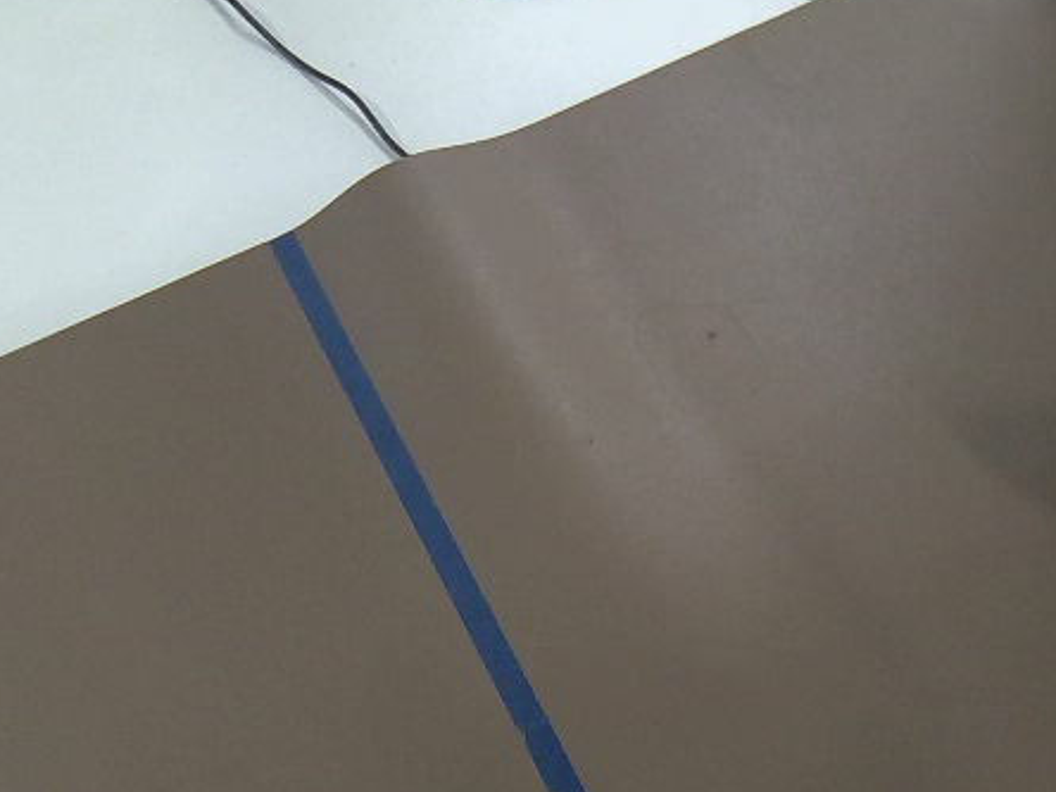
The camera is 0.348 m above the tabletop.
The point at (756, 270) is 0.000 m above the tabletop.
